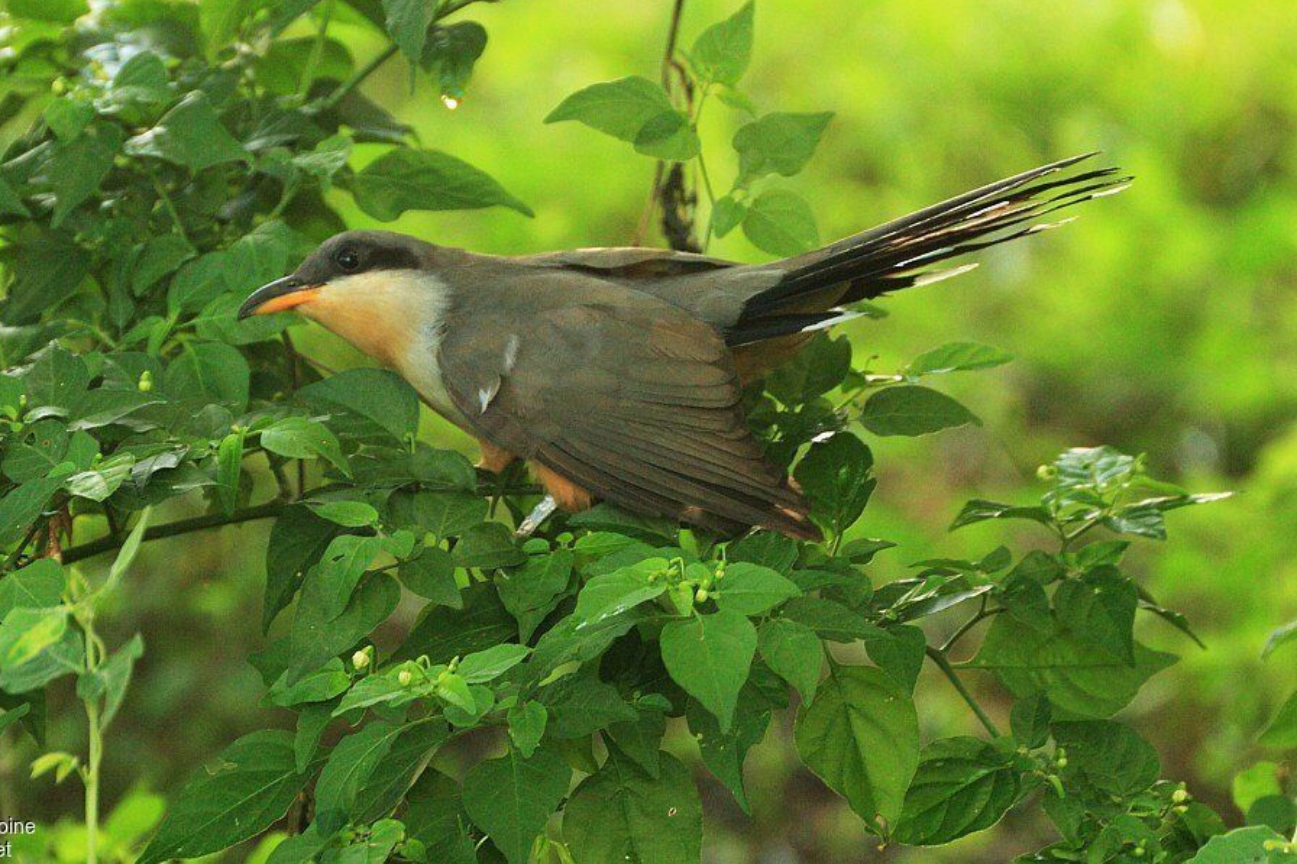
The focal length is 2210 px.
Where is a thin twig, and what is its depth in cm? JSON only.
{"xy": [171, 531], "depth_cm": 69.1}
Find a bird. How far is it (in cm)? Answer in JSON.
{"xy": [636, 342], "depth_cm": 75.9}
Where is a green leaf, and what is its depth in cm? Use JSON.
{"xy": [1066, 665], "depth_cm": 68.7}
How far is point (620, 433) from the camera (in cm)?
74.1
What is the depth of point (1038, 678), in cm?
68.8
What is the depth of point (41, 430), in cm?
64.8
